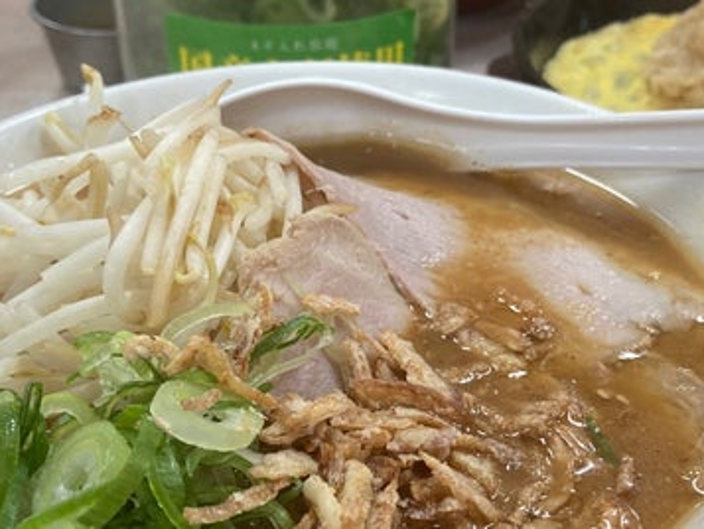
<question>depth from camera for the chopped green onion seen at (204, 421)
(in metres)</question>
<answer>approx. 0.260 metres</answer>
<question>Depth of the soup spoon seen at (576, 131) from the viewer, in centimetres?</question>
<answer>approx. 34.0 centimetres</answer>
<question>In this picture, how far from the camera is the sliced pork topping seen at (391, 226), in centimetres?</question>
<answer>approx. 33.0 centimetres</answer>
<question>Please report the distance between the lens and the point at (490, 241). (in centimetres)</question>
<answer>approx. 33.5 centimetres</answer>
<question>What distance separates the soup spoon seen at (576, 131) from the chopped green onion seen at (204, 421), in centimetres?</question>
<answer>approx. 12.1 centimetres</answer>
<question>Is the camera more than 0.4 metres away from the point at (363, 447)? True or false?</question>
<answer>false</answer>
